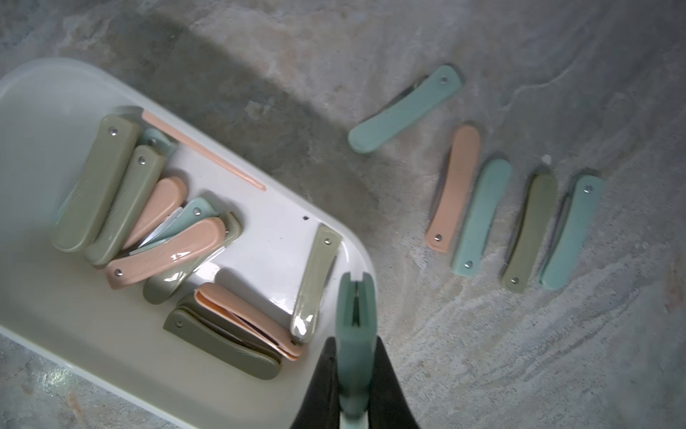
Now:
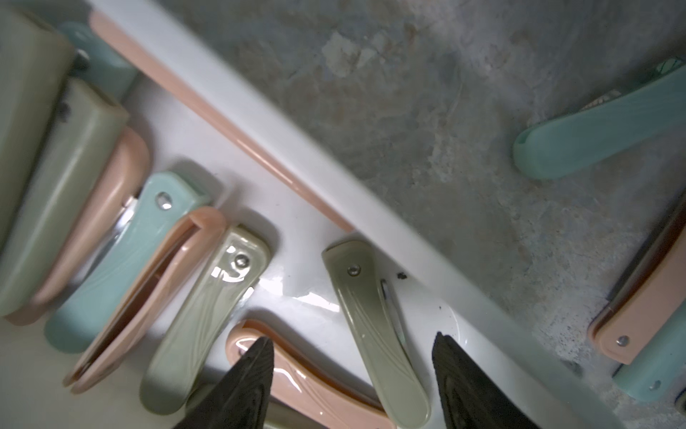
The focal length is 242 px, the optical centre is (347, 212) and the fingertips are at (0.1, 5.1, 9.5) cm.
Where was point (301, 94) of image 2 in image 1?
[238, 131]
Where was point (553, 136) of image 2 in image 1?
[362, 131]
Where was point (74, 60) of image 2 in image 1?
[147, 140]
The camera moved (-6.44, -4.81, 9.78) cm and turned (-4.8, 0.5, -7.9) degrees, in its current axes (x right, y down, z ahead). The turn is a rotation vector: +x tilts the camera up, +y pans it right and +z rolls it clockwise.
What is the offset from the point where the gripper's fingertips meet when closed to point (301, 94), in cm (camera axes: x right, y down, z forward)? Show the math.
In image 1: (238, 131)
Lens distortion: small
With the camera's turn undone = (238, 131) rotated by (4.8, -0.5, 7.9) degrees = (246, 92)
Shift in x = 246 - 301 = -55 px
Pixels from centre = 246 - 347 = -101 px
Depth = (focal length · move right - pixels from centre · move ahead) / shift = (242 · (-6.44) - (-101) · 9.78) / (-55) = (-1558.48 - (-987.78)) / (-55) = -570.7 / (-55) = 10.4 cm
Right of the camera ≈ -2.0 cm
Down from the camera ≈ -4.7 cm
Offset = (right, down, depth) - fingertips = (-2.0, -4.7, 10.4) - (0.1, 5.1, 9.5) = (-2.1, -9.8, 0.9) cm
Would the fingertips close on that exact spot? no
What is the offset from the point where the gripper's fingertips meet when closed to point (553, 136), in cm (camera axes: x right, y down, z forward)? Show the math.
In image 1: (362, 131)
Lens distortion: small
With the camera's turn undone = (362, 131) rotated by (4.8, -0.5, 7.9) degrees = (373, 111)
Shift in x = 373 - 553 = -180 px
Pixels from centre = 373 - 347 = 26 px
Depth = (focal length · move right - pixels from centre · move ahead) / shift = (242 · (-6.44) - 26 · 9.78) / (-180) = (-1558.48 - 254.28) / (-180) = -1812.76 / (-180) = 10.1 cm
Right of the camera ≈ 8.6 cm
Down from the camera ≈ -3.0 cm
Offset = (right, down, depth) - fingertips = (8.6, -3.0, 10.1) - (0.1, 5.1, 9.5) = (8.5, -8.1, 0.6) cm
Would the fingertips close on that exact spot? no
